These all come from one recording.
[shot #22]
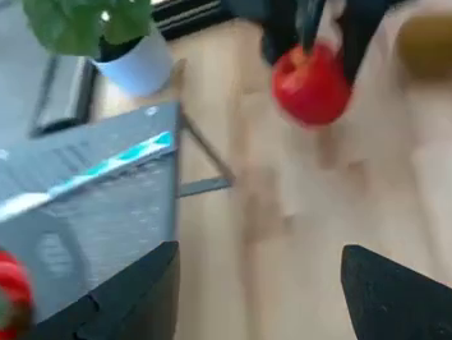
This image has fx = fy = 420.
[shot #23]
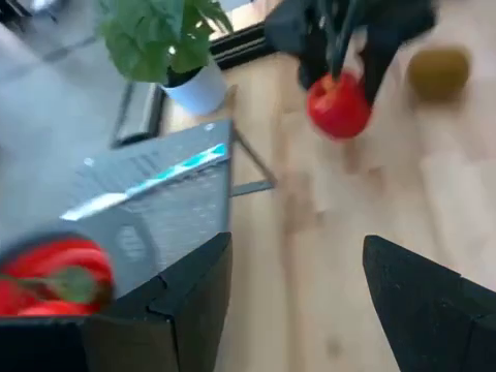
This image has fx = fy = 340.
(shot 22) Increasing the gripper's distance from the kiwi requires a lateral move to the left.
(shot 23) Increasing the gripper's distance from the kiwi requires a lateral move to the left.
